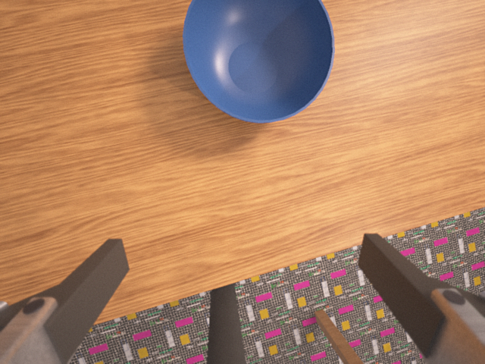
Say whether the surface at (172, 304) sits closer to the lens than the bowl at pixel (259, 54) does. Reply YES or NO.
NO.
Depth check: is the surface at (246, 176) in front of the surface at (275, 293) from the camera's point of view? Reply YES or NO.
YES.
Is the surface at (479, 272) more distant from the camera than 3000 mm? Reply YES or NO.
NO.
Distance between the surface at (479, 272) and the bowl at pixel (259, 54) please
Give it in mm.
1823 mm.
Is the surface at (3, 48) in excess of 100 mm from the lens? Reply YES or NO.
YES.
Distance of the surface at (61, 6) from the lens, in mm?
288 mm.
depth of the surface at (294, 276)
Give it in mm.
1146 mm.
